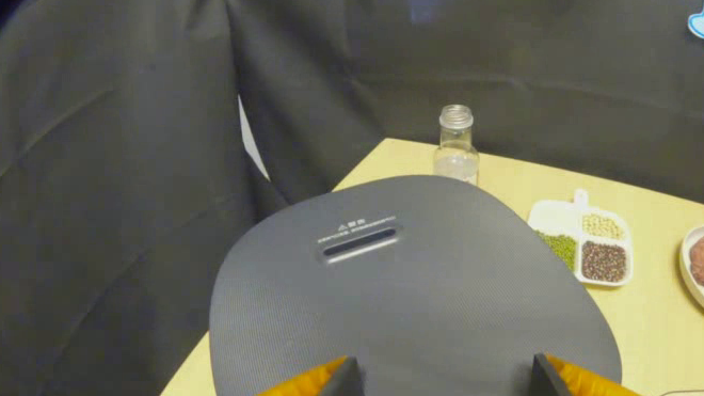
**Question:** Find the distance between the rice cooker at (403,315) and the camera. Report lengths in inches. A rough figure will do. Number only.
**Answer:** 7

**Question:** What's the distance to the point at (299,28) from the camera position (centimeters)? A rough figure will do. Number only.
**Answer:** 70

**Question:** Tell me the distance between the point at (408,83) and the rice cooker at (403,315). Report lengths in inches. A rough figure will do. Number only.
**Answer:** 24

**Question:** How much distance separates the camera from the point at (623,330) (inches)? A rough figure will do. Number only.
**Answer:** 12

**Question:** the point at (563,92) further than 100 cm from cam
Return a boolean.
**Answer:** False

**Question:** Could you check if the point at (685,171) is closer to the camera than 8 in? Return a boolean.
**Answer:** False

